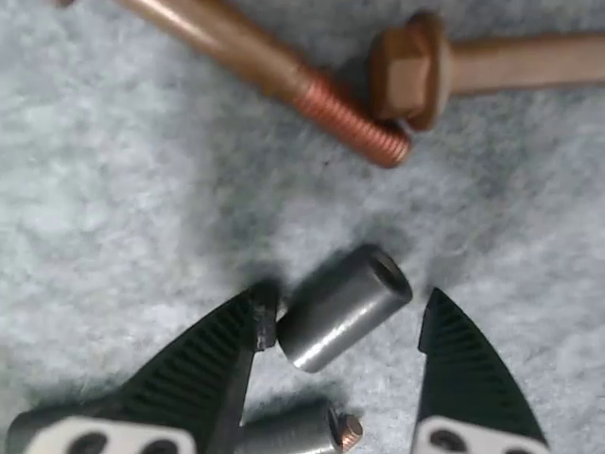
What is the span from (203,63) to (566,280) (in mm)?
115

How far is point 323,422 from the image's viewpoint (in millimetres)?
139

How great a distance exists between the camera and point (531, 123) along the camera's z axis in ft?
0.319

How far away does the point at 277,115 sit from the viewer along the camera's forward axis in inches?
3.63

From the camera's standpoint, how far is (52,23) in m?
0.080

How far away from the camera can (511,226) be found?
0.113 metres

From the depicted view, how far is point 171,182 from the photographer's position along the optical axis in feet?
0.324

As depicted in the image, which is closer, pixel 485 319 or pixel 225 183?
pixel 225 183

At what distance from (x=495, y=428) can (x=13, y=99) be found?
111 mm

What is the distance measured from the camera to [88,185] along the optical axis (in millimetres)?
98

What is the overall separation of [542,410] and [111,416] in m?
0.154

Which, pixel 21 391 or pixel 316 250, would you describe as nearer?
pixel 316 250

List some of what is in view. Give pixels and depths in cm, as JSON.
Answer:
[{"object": "hex-headed metal bolt", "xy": [248, 59], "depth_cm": 7.6}, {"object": "carpet", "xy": [114, 189], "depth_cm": 9.9}, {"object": "short cylindrical metal sleeve", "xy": [342, 306], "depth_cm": 10.5}]

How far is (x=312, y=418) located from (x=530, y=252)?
86mm

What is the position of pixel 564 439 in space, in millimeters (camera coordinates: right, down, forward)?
(105, 88, 176)

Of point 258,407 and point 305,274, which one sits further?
point 258,407

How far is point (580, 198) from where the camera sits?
0.109 m

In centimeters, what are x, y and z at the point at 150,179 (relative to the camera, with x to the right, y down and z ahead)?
(-3.7, -1.1, 9.8)
